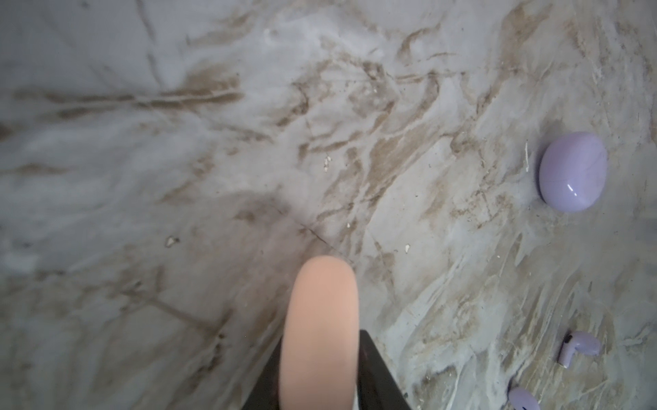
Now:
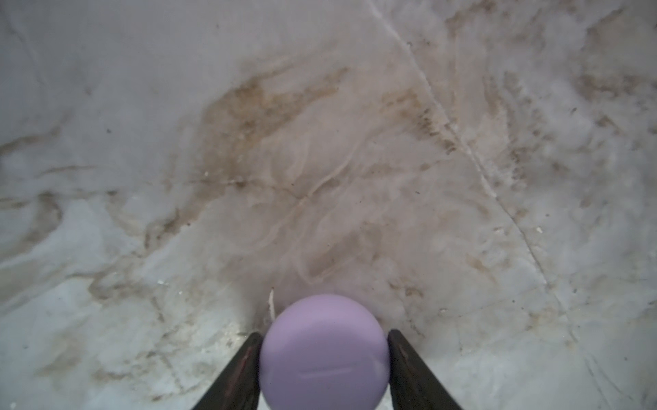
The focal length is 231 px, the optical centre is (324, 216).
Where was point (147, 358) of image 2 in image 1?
[476, 195]
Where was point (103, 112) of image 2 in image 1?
[460, 15]
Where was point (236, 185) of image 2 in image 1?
[514, 71]
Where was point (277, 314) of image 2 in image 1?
[529, 156]
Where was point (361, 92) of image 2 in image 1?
[556, 18]
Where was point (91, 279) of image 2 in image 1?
[452, 137]
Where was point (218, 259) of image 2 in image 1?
[506, 121]
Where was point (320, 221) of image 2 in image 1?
[543, 96]
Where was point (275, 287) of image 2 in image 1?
[528, 139]
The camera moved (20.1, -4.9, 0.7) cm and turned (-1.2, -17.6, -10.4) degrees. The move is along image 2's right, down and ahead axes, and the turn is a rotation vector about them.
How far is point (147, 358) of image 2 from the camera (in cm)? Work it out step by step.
Same point in image 1: (476, 195)
Lens distortion: small, but non-square pixels can throw off triangulation
Depth by eye ≈ 9.6 cm
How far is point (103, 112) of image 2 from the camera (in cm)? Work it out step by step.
Same point in image 1: (460, 15)
Lens distortion: small, but non-square pixels can throw off triangulation
Depth by eye ≈ 8.3 cm
